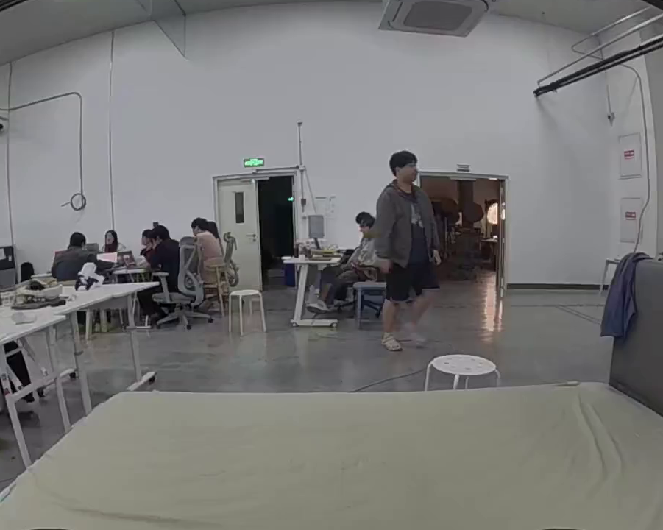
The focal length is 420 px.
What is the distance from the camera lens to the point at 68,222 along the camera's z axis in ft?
23.117

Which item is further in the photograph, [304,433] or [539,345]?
[539,345]

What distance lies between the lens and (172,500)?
0.800 meters

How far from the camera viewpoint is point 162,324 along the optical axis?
488.7 centimetres

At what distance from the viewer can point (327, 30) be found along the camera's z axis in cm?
691.4

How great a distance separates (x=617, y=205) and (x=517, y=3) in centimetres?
427.4

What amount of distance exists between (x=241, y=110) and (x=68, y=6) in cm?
372.2

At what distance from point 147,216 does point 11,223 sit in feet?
10.535

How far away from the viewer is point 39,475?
32.60 inches

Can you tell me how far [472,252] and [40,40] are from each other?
9.397m

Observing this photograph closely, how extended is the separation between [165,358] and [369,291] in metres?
2.359

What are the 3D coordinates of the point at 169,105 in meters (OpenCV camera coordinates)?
(-2.843, -2.976, 6.957)

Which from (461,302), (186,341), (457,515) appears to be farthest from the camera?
(461,302)

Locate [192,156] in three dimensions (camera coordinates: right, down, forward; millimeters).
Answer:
(-2412, -1981, 7059)

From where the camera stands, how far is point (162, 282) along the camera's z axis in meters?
4.635

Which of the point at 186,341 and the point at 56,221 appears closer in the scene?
the point at 186,341

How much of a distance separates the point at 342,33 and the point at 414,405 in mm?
7264

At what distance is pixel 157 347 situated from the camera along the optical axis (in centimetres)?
393.0

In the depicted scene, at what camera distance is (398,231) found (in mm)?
3570

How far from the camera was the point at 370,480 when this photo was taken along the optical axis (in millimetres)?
911

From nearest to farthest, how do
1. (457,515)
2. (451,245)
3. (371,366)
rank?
(457,515) → (371,366) → (451,245)

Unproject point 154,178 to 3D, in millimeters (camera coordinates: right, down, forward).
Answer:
(-3129, -1640, 7064)

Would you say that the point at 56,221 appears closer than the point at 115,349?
No
